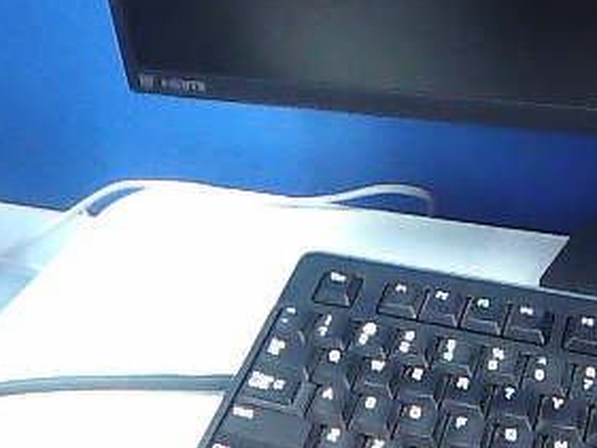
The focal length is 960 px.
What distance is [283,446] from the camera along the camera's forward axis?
0.390 metres

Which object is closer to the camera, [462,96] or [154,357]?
[462,96]

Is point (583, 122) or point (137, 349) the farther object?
point (137, 349)

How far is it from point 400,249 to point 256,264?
8.0 centimetres

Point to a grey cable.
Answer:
(43, 383)

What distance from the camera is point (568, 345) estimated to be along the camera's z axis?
40.7 cm

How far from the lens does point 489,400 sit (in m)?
0.393

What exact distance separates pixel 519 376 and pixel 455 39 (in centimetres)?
14.3

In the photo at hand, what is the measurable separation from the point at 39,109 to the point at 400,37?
36.2cm

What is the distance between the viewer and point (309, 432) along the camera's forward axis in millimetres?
393

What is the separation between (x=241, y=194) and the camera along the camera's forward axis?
601 mm

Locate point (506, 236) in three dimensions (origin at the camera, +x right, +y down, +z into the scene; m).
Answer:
(0.115, 0.007, 0.534)

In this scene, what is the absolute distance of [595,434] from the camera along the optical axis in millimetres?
373

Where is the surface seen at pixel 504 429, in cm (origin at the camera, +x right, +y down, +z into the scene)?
(8.1, 8.0, 38.0)

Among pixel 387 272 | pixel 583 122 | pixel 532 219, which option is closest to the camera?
pixel 583 122

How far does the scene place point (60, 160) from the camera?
673 mm

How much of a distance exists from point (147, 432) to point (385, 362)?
0.362 ft

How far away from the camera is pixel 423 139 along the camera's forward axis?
547mm
